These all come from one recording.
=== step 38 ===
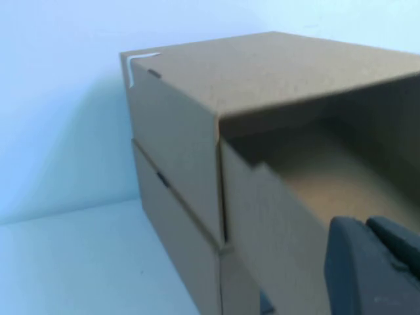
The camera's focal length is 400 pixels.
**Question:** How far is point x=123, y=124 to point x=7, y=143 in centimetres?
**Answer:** 18.5 cm

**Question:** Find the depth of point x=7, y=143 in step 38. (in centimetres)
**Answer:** 65.3 cm

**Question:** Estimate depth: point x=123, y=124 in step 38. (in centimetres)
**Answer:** 68.7 cm

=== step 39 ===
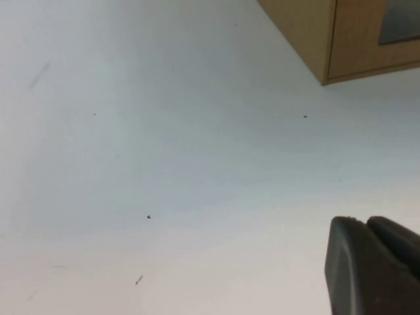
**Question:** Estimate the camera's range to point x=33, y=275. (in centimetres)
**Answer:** 27.2 cm

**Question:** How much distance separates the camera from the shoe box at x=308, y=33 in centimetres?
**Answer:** 40.5 cm

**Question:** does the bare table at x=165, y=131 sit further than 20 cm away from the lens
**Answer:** yes

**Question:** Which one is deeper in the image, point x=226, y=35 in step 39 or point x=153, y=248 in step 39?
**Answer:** point x=226, y=35 in step 39

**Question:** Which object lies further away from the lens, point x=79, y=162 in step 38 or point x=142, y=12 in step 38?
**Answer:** point x=79, y=162 in step 38

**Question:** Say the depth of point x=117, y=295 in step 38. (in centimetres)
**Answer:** 55.0 cm

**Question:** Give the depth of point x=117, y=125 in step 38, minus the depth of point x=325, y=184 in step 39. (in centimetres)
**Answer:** 38.3 cm

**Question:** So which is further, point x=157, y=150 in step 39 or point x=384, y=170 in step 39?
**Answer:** point x=157, y=150 in step 39

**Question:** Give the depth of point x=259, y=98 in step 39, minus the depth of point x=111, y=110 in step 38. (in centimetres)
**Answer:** -26.9 cm

